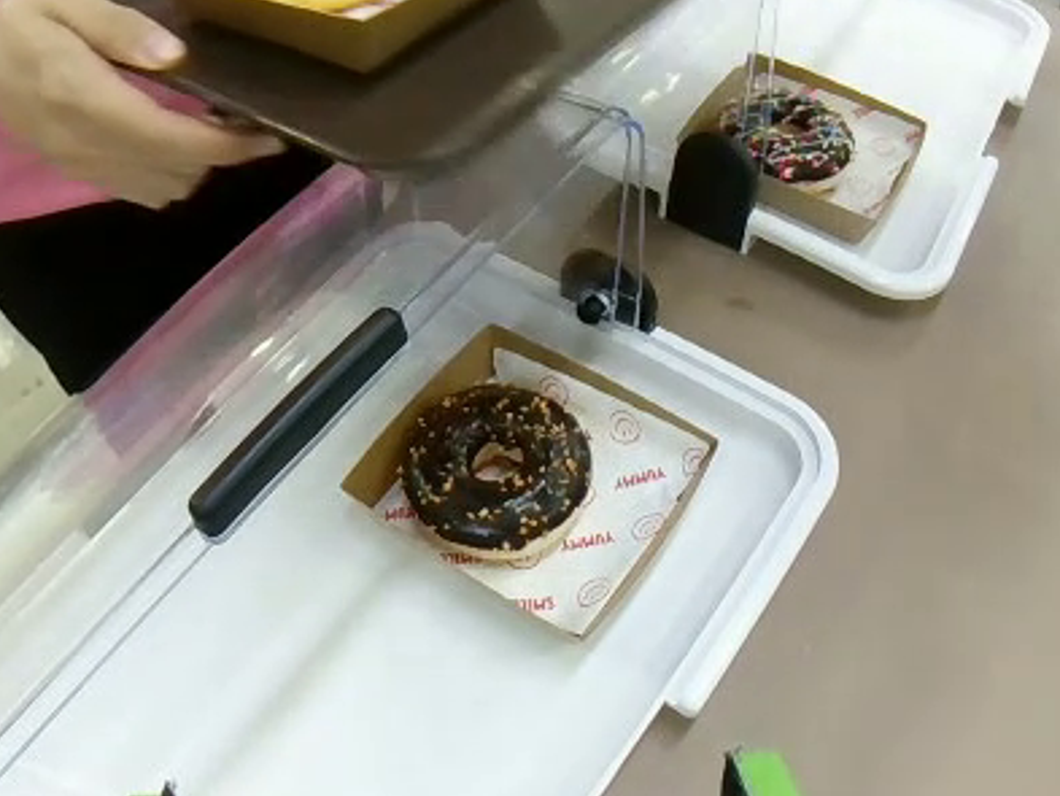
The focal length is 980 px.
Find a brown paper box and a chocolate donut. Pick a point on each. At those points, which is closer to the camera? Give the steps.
Brown paper box: at (802, 206), depth: about 56.2 cm
Chocolate donut: at (497, 457), depth: about 48.2 cm
Comparison: 48.2 < 56.2
Answer: chocolate donut
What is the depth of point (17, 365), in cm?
184.6
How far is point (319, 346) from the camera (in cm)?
32.0
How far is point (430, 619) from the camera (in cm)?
46.9
